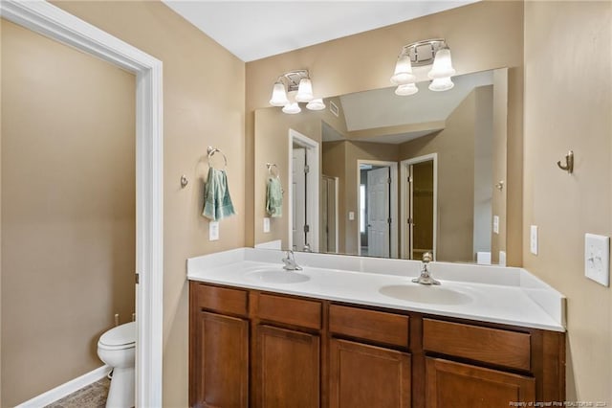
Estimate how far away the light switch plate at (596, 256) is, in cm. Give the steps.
Opposite edges: (597, 234), (597, 283)
Actual size: about 13.1 cm
Size in the image = 283 - 234 = 49 px
Focal length: about 290 px
Depth = focal length * actual size / size in the image = 290 * 13.1 / 49 = 77.5 cm
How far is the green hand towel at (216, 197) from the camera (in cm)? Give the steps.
Opposite edges: (209, 167), (220, 219)
Actual size: about 34.4 cm
Size in the image = sqrt((220 - 209)^2 + (219 - 167)^2) = 53 px
Depth = focal length * actual size / size in the image = 290 * 34.4 / 53 = 188.2 cm
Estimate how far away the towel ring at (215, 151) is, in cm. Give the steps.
Opposite edges: (209, 145), (209, 166)
Actual size: about 13.5 cm
Size in the image = 166 - 145 = 21 px
Depth = focal length * actual size / size in the image = 290 * 13.5 / 21 = 186.4 cm
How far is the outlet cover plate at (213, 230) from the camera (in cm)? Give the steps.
Opposite edges: (214, 221), (214, 240)
Actual size: about 13.2 cm
Size in the image = 240 - 221 = 19 px
Depth = focal length * actual size / size in the image = 290 * 13.2 / 19 = 201.5 cm
